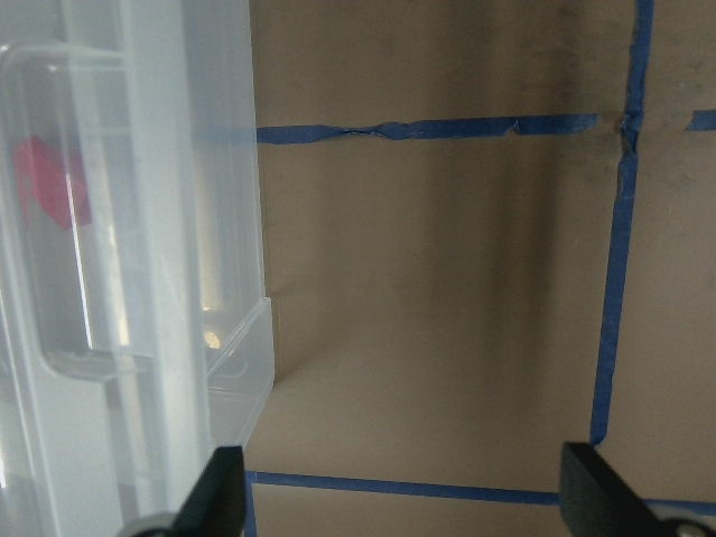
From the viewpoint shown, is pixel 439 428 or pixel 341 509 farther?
pixel 341 509

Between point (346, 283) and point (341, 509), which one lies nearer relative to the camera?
point (346, 283)

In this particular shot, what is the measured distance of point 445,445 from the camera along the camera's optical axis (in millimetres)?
345

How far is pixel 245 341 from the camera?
32.4cm

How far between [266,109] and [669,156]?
22.2 cm

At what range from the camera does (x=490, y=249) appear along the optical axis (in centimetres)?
30.1

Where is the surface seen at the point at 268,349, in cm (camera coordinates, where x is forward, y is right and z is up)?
(34.1, -5.9, -5.3)

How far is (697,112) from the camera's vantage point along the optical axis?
0.262 m

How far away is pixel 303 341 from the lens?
1.115ft

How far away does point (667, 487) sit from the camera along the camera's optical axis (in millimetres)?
326

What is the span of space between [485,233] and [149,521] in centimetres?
23.1

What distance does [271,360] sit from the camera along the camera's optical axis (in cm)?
34.5

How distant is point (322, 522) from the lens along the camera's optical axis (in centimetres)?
38.1

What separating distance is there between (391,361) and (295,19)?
0.689ft

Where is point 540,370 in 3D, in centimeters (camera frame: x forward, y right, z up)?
(31.8, 11.2, -6.3)

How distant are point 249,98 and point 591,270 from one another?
219 millimetres

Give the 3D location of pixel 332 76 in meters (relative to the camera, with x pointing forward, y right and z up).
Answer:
(0.288, -0.014, 0.107)

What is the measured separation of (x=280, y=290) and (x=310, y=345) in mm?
42

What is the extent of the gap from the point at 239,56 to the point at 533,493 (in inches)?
12.97

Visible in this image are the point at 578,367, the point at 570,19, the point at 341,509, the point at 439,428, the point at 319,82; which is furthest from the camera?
the point at 341,509

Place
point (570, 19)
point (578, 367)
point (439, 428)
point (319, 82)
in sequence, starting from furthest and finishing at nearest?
1. point (439, 428)
2. point (578, 367)
3. point (319, 82)
4. point (570, 19)

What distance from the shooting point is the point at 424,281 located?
314 mm

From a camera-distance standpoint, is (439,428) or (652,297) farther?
(439,428)
